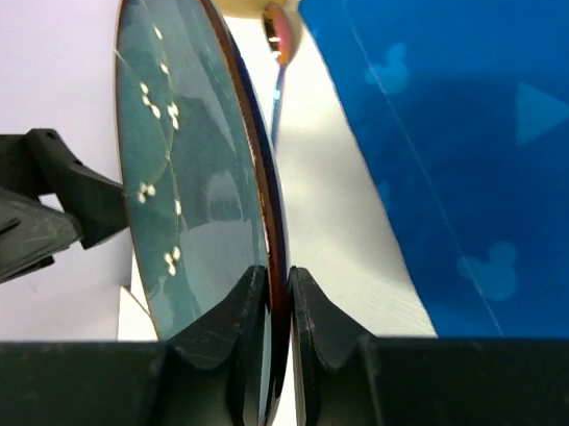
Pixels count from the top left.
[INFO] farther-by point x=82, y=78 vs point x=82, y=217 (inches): 14.0
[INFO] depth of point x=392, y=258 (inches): 12.0
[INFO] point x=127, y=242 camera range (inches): 30.4
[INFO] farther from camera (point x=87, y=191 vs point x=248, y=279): point x=87, y=191
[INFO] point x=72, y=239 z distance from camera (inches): 8.6
